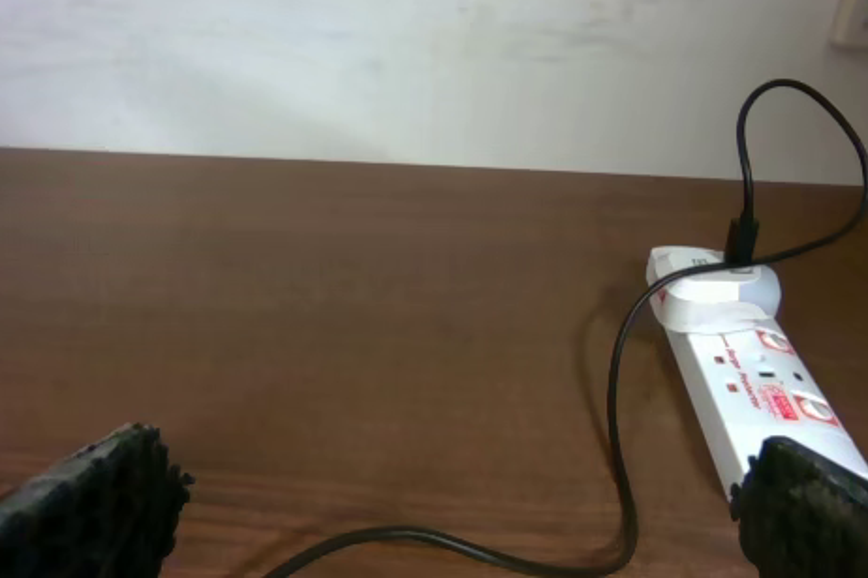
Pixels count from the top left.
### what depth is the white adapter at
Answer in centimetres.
31.1 cm

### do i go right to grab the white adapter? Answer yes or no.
yes

